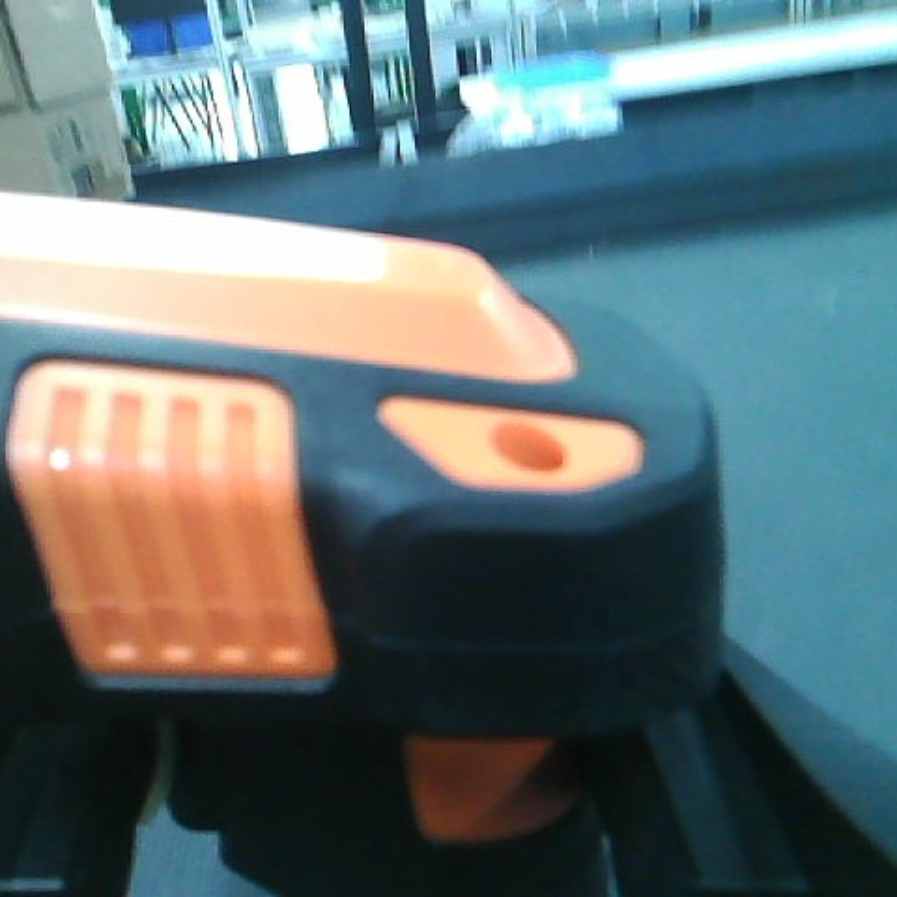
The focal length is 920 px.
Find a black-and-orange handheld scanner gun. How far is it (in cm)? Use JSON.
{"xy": [284, 490], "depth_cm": 6.2}
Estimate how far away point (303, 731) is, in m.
0.097
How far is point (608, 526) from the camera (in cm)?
6.1
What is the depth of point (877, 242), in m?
0.649
